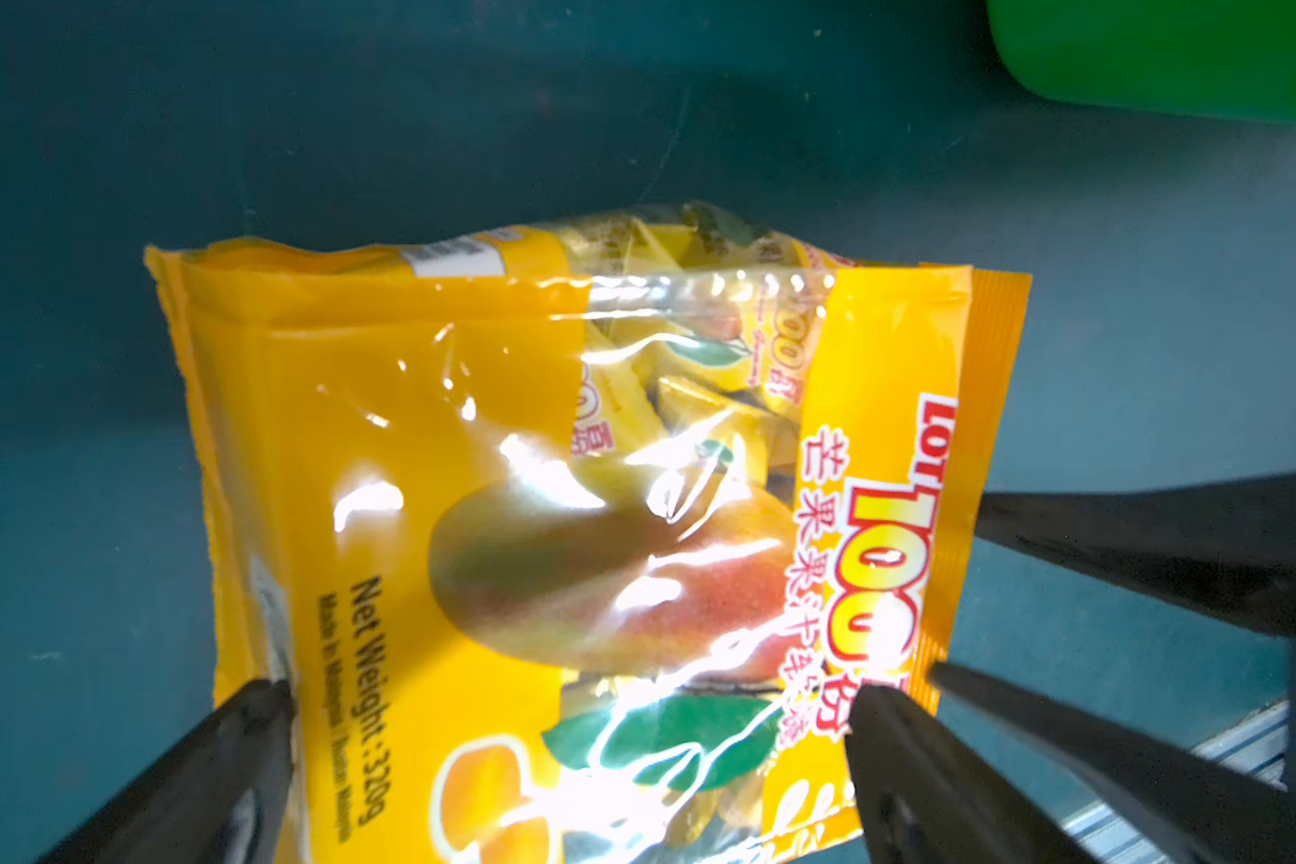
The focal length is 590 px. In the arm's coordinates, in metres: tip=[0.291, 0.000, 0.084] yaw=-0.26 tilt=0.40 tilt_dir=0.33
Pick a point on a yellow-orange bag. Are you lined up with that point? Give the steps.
Yellow-orange bag: at (595, 464)
Spot straight below the gripper: (559, 690)
Gap right in the image ~ 0.007 m
Gap up in the image ~ 0.037 m
Image right, in the arm's axes = (cos(yaw), sin(yaw)) = (cos(-0.26), sin(-0.26)) = (0.966, -0.257)
Image up, in the arm's axes = (-sin(yaw), cos(yaw)) = (0.257, 0.966)
Move = gap right * image right + gap up * image up = 0.007 * (0.966, -0.257) + 0.037 * (0.257, 0.966) = (0.016, 0.034) m
New position = tip + move = (0.291, 0.000) + (0.016, 0.034) = (0.307, 0.034) m
Length of the move = sqrt(0.016**2 + 0.034**2) = 0.038 m
Lined up (within 0.02 m)? 0.038 >= 0.02, so no
